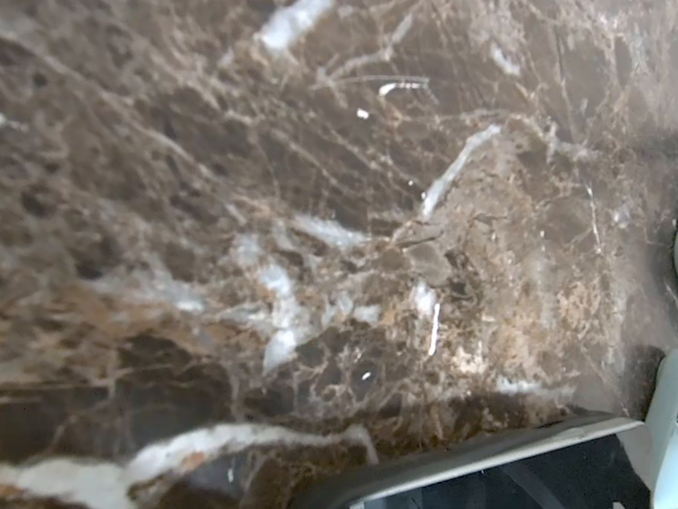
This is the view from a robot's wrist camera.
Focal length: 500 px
The spot at pixel 614,223 has a depth from the camera of 7.8 inches.
The difference in camera distance, the spot at pixel 506,219 minus the spot at pixel 96,286, is 2.8 inches.
The spot at pixel 325,403 lies at roughly 4.2 inches from the camera.
Of the two, the spot at pixel 328,119 and the spot at pixel 168,181, the one nearest the camera is the spot at pixel 168,181.
